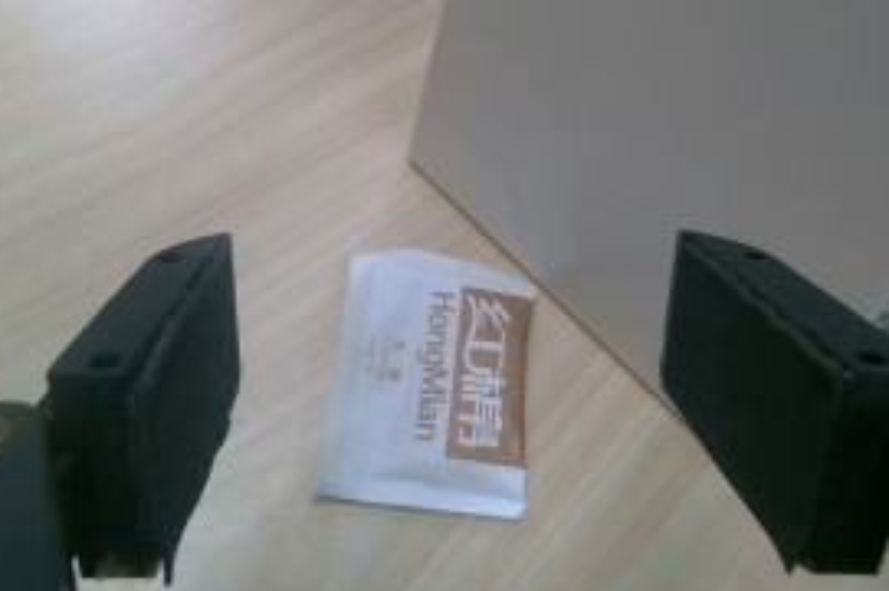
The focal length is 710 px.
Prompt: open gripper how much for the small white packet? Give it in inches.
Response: approx. 1.8 inches

